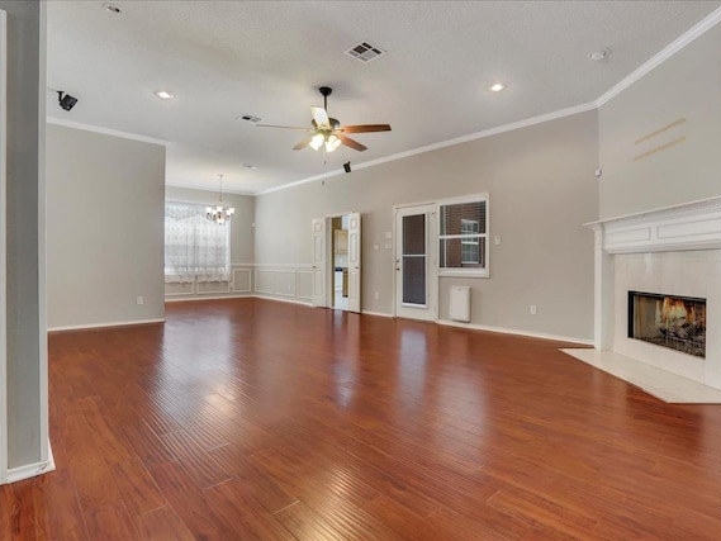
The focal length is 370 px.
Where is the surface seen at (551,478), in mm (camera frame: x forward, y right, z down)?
(1729, 914, 992)

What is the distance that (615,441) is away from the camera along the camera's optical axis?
2.09m

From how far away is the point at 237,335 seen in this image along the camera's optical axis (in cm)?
533

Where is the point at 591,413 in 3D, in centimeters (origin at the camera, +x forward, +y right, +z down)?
(251, 160, 99)

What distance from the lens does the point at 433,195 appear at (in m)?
6.36

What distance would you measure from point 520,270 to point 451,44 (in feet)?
10.4

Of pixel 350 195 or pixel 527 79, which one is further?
pixel 350 195

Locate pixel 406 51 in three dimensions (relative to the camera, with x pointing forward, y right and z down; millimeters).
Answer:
(3492, 438, -2082)

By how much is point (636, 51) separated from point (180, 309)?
8701 millimetres

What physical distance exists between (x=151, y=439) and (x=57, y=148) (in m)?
5.40

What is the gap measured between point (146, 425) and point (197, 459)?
64 cm

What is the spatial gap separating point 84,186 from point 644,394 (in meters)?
7.40

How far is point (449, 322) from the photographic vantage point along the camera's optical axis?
6.12 meters

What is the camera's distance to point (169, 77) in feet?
13.6

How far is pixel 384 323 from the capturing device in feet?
20.9

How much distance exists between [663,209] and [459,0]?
2508mm

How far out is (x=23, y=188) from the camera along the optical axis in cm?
179

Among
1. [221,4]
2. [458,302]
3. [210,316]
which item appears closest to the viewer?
[221,4]

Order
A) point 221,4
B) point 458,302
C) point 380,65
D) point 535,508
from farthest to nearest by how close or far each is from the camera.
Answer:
point 458,302
point 380,65
point 221,4
point 535,508

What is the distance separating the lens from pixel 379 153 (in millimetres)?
6943

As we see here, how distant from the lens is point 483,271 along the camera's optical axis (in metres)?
5.67

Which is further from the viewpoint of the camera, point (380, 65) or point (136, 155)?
point (136, 155)

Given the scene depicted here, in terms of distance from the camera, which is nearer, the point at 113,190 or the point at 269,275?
the point at 113,190
